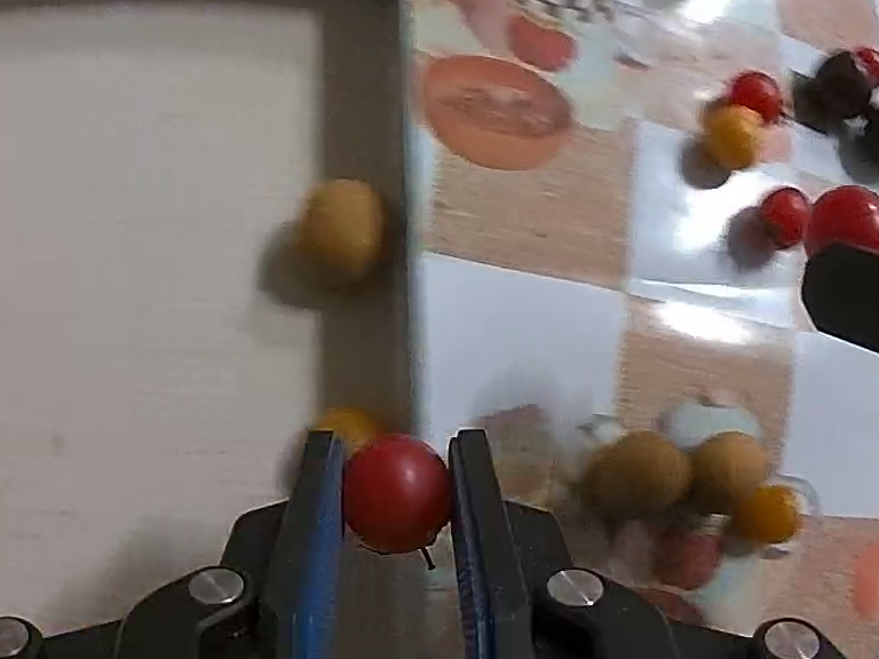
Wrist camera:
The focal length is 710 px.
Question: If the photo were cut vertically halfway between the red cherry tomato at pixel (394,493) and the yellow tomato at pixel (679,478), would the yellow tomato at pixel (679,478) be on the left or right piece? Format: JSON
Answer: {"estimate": "right"}

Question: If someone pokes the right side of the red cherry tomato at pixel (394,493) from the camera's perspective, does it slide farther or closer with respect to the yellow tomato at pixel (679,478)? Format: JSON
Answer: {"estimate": "farther"}

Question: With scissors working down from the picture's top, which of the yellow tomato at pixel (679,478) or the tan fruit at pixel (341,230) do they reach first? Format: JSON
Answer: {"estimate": "the tan fruit"}

